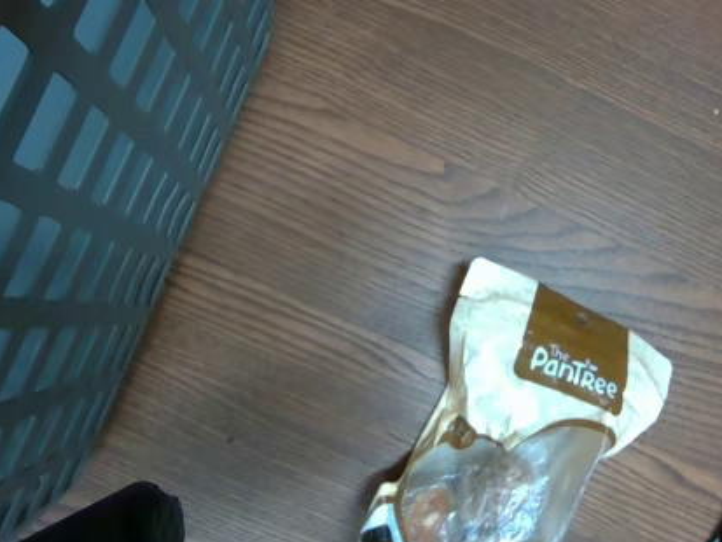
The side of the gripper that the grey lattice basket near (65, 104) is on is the left.
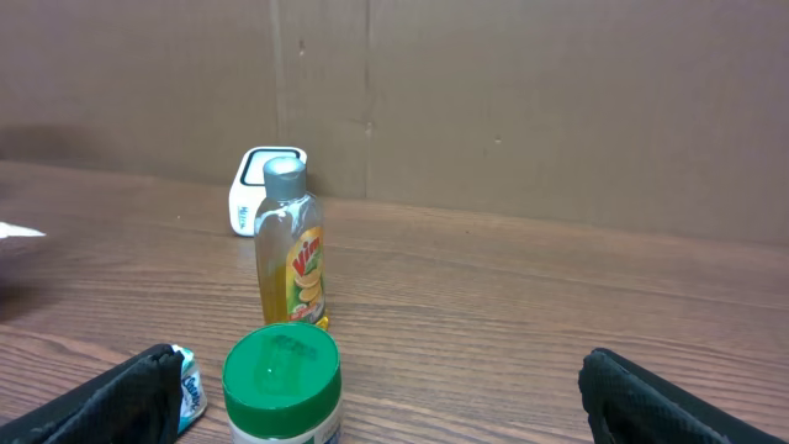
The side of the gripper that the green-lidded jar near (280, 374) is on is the left.
